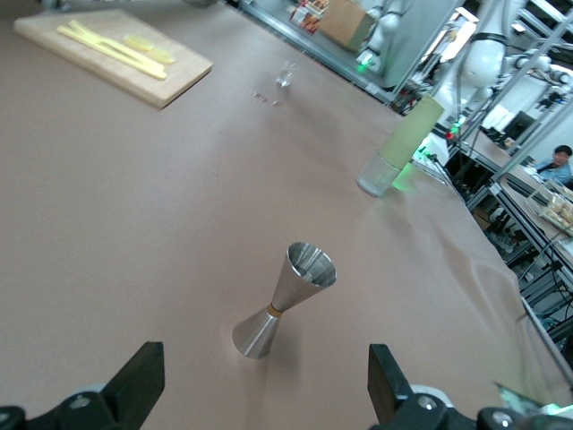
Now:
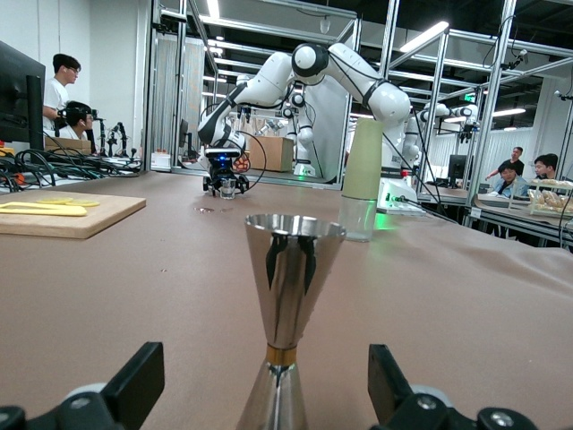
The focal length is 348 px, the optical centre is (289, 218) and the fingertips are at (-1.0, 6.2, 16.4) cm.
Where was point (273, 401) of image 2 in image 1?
[260, 328]
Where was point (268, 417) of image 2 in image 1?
[254, 333]
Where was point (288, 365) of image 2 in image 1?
[276, 317]
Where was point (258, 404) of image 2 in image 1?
[252, 324]
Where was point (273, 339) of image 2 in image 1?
[275, 298]
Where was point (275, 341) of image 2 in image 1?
[278, 303]
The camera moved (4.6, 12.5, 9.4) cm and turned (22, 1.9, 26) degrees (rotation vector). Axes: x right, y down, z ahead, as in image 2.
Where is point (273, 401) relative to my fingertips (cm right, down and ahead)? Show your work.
Match in image 1: (260, 328)
Lens distortion: small
With the camera's turn undone = (260, 328) rotated by (-22, -1.9, -26) degrees = (339, 505)
Shift in y = 505 - 401 = 104 px
Pixels from centre = 505 - 218 = 287 px
Depth = (focal length · move down - pixels from centre · move ahead) / shift = (348 · 12.5 - 287 · 9.4) / 104 = (4350 - 2697.8) / 104 = 1652.2 / 104 = 15.9 cm
Right of the camera = (x - centre x) · depth / focal length = (273 - 289) · 15.9 / 348 = -0.7 cm
Down from the camera = (y - centre y) · depth / focal length = (401 - 218) · 15.9 / 348 = 8.4 cm
From the fingertips = (right, down, depth) - fingertips = (-0.7, 8.4, 15.9) - (-1.0, 6.2, 16.4) = (0.3, 2.2, -0.5) cm
Between the fingers? no
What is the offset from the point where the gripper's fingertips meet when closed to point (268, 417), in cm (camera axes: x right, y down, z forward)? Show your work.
Match in image 1: (254, 333)
Lens distortion: small
With the camera's turn undone = (254, 333) rotated by (-22, -1.9, -26) degrees = (335, 516)
Shift in y = 516 - 417 = 99 px
Pixels from centre = 516 - 218 = 298 px
Depth = (focal length · move down - pixels from centre · move ahead) / shift = (348 · 12.5 - 298 · 9.4) / 99 = (4350 - 2801.2) / 99 = 1548.8 / 99 = 15.6 cm
Right of the camera = (x - centre x) · depth / focal length = (268 - 289) · 15.6 / 348 = -0.9 cm
Down from the camera = (y - centre y) · depth / focal length = (417 - 218) · 15.6 / 348 = 8.9 cm
From the fingertips = (right, down, depth) - fingertips = (-0.9, 8.9, 15.6) - (-1.0, 6.2, 16.4) = (0.1, 2.7, -0.8) cm
Between the fingers? no
